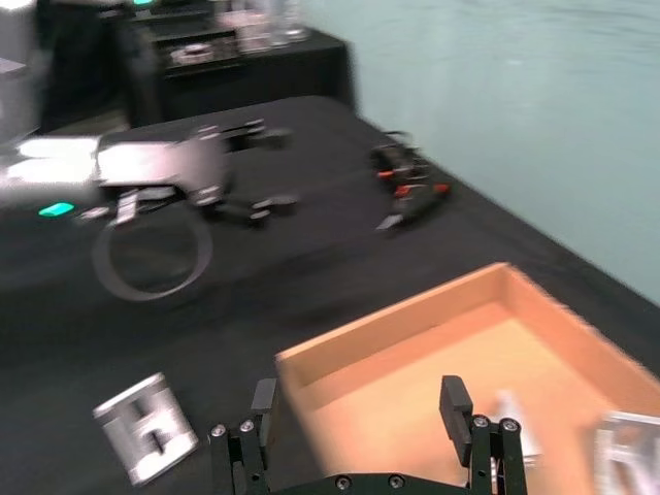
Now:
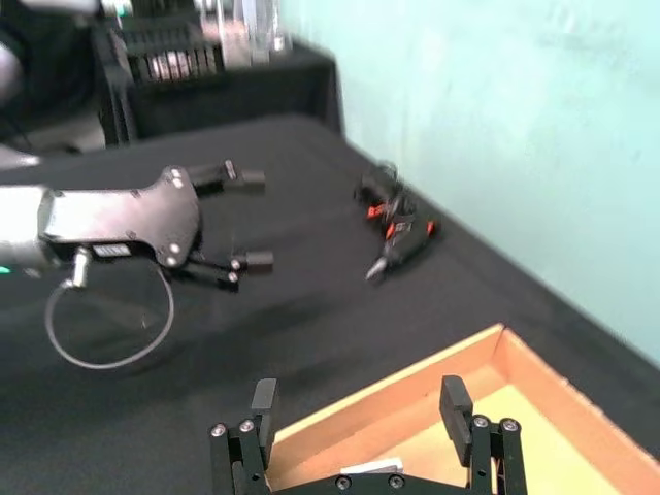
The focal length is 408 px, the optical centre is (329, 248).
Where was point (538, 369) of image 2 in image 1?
[536, 297]
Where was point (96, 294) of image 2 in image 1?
[135, 247]
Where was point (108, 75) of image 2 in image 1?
[132, 66]
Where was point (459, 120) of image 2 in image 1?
[470, 95]
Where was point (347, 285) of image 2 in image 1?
[362, 237]
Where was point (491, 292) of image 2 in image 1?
[496, 241]
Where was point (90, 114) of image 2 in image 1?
[112, 108]
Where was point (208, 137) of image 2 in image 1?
[230, 115]
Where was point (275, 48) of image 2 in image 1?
[290, 34]
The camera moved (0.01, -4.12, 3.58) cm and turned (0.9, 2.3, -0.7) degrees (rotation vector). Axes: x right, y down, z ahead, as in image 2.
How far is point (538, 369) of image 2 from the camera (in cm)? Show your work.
In image 1: (536, 297)
Lens distortion: small
With the camera's turn undone = (536, 297) rotated by (-0.9, -2.3, 0.7) degrees = (516, 305)
Shift in y = 305 - 369 = -64 px
Pixels from centre = 305 - 248 = 57 px
Depth = (focal length * move down - pixels from centre * move ahead) / shift = (408 * (-4.12) - 57 * 3.58) / (-64) = (-1680.96 - 204.06) / (-64) = -1885.02 / (-64) = 29.5 cm
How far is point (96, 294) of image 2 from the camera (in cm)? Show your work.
In image 1: (135, 247)
Lens distortion: small
With the camera's turn undone = (135, 247) rotated by (-0.9, -2.3, 0.7) degrees = (114, 251)
Shift in y = 251 - 294 = -43 px
Pixels from centre = 251 - 248 = 3 px
Depth = (focal length * move down - pixels from centre * move ahead) / shift = (408 * (-4.12) - 3 * 3.58) / (-43) = (-1680.96 - 10.74) / (-43) = -1691.7 / (-43) = 39.3 cm
